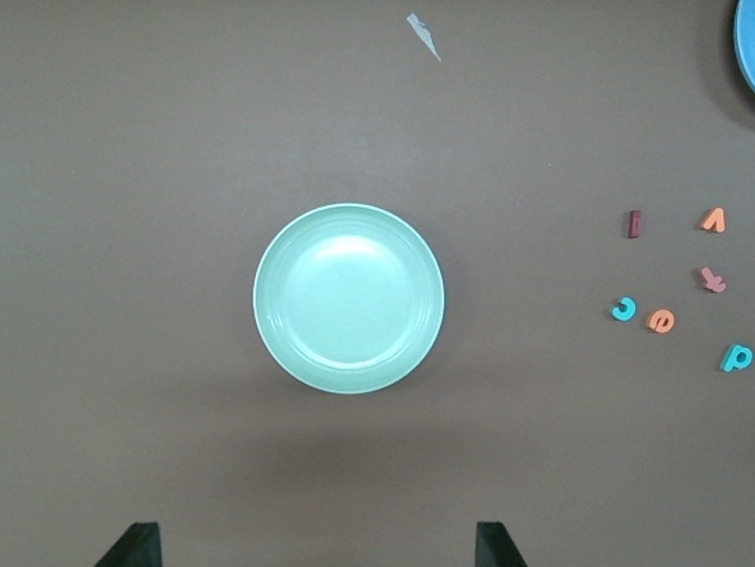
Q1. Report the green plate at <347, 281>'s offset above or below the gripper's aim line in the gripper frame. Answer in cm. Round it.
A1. For the arm to point straight at the green plate at <347, 281>, its up/down shift in gripper coordinates is 8 centimeters up.

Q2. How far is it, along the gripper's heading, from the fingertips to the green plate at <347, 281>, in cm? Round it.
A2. In the gripper's forward direction, the gap from the tips to the green plate at <347, 281> measures 41 centimeters.

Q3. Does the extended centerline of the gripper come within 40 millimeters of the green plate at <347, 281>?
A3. nope

